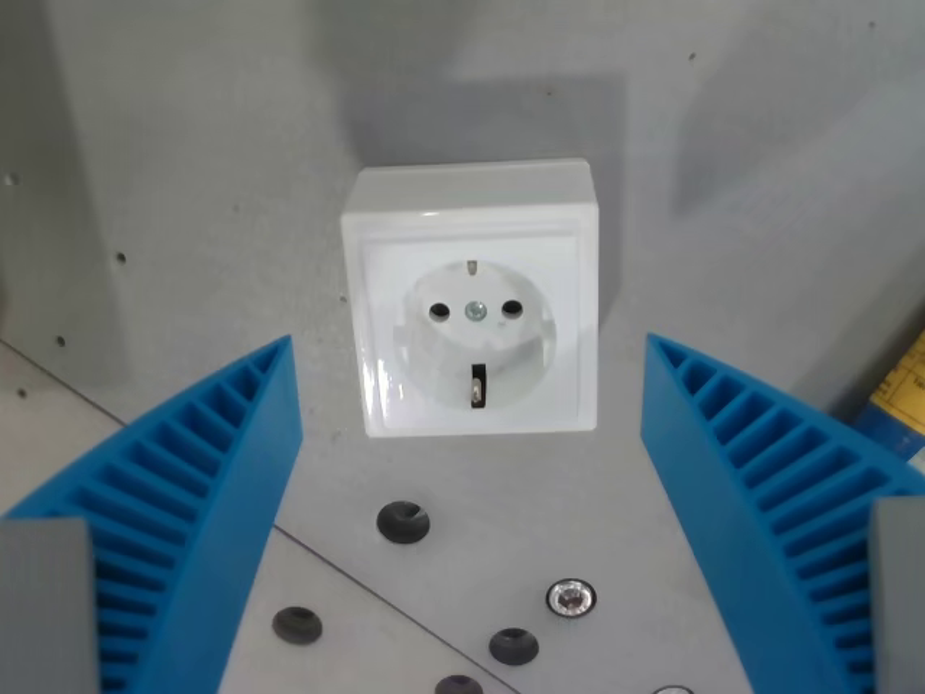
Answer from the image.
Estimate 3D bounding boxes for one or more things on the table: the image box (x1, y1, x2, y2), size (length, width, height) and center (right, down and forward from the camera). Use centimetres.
- white power socket: [341, 159, 598, 437], [6.1, 6.0, 5.0], [0.4, -1.5, 23.5] cm

